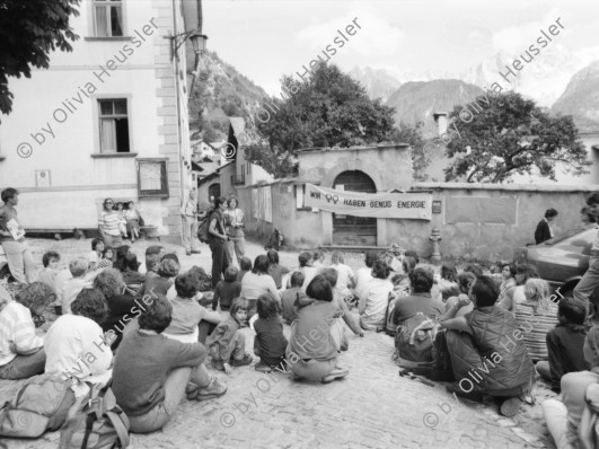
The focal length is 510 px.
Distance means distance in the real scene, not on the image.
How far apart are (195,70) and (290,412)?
2490cm

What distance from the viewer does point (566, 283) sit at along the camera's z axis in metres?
7.64

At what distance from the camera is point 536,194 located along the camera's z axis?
45.6 feet

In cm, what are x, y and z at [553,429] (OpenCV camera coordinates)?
(198, 160, 402)

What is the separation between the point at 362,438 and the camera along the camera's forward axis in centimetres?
416

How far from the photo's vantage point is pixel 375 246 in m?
15.0

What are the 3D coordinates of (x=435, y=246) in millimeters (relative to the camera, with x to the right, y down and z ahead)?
(3762, 606, 14126)

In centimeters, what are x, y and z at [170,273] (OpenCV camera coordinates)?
(-159, 61, 628)

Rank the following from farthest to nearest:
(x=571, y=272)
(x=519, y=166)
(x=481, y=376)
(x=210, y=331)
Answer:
(x=519, y=166) > (x=571, y=272) > (x=210, y=331) > (x=481, y=376)

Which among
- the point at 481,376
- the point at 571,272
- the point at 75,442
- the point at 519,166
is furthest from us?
the point at 519,166

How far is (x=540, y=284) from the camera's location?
5719 mm

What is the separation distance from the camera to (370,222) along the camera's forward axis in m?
15.1

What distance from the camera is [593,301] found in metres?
6.36

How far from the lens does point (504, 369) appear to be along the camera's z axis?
184 inches

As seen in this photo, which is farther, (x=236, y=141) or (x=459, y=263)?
(x=236, y=141)

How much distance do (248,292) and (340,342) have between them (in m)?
1.52

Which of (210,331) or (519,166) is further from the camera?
(519,166)

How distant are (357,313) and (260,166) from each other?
92.4 feet

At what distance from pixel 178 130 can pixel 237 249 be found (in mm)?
7336

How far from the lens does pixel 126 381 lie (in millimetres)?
3831

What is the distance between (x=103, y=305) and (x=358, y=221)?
36.5ft

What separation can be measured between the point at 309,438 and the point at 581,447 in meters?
1.97

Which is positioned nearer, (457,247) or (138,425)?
(138,425)
